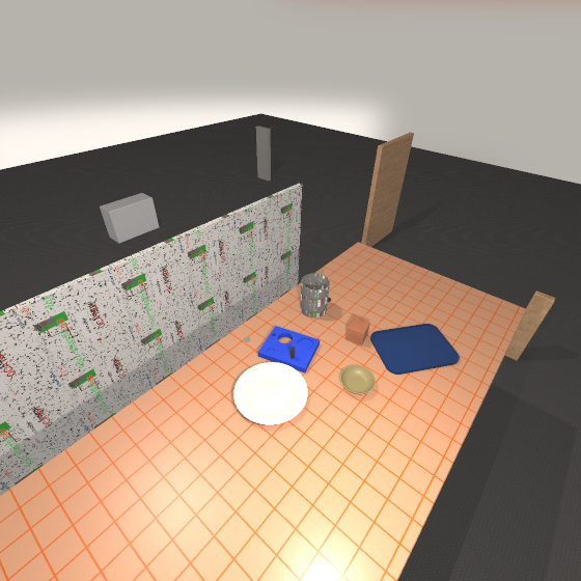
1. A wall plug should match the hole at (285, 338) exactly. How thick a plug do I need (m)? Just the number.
0.043
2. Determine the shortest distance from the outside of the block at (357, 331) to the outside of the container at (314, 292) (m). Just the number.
0.102
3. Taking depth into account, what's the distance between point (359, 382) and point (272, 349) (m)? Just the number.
0.256
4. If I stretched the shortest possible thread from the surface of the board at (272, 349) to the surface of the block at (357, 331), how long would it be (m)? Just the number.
0.081
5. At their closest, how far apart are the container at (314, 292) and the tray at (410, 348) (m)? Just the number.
0.165
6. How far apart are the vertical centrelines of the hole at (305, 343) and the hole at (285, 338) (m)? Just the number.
0.062
